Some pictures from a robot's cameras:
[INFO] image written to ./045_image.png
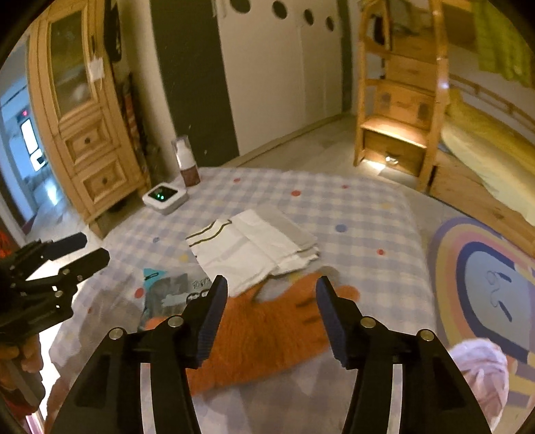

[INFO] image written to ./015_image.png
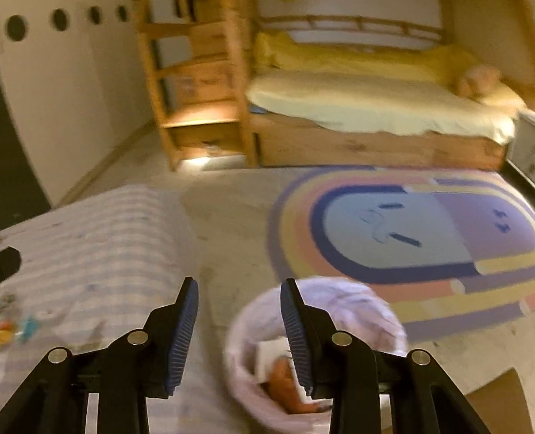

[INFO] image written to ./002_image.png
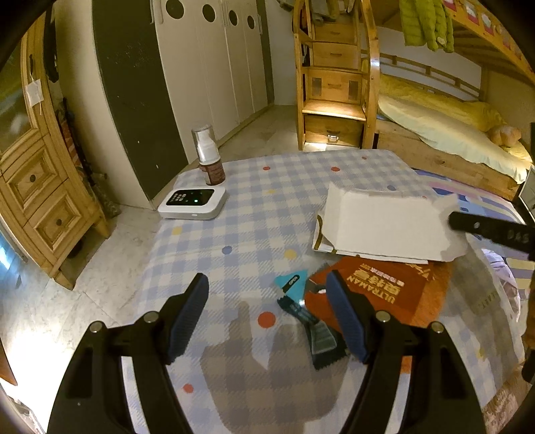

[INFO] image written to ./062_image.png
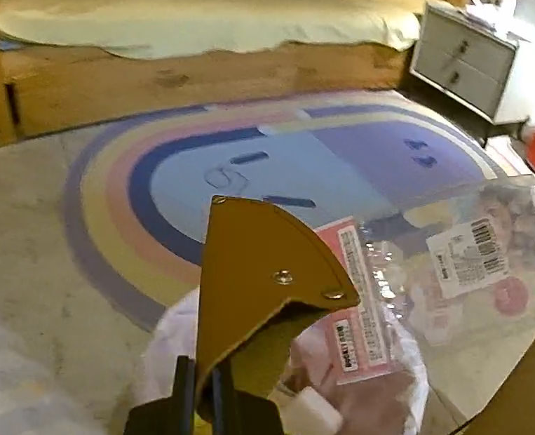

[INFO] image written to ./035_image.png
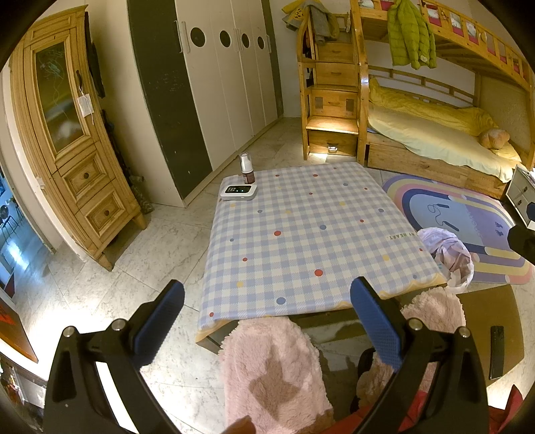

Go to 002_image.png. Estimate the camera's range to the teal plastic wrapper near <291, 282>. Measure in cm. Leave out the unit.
16.0
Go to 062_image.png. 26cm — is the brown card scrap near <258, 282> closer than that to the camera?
Yes.
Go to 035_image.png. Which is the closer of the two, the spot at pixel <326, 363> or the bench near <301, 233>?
bench near <301, 233>
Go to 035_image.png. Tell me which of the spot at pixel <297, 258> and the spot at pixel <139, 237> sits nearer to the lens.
spot at pixel <297, 258>
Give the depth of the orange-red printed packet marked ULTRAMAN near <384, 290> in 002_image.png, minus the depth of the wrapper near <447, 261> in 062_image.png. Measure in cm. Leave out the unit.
-8.4
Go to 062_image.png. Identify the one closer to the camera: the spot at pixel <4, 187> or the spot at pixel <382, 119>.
spot at pixel <4, 187>
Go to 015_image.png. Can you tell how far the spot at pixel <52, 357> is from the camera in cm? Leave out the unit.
5.5
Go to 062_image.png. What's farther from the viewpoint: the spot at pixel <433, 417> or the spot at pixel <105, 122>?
spot at pixel <105, 122>
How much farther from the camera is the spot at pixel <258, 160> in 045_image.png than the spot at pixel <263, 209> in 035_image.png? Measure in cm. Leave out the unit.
90.2
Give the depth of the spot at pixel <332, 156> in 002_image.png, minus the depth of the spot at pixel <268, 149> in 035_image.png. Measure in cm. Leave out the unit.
-149.1
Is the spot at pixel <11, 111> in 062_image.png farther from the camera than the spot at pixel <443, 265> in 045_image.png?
Yes.
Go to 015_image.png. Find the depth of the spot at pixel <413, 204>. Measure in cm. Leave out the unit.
104.4
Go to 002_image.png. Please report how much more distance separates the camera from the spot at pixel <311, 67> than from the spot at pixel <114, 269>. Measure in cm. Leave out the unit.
41.9
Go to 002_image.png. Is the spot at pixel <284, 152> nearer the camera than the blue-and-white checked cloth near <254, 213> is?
No.
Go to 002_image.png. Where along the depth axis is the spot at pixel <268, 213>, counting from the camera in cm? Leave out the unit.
25.4
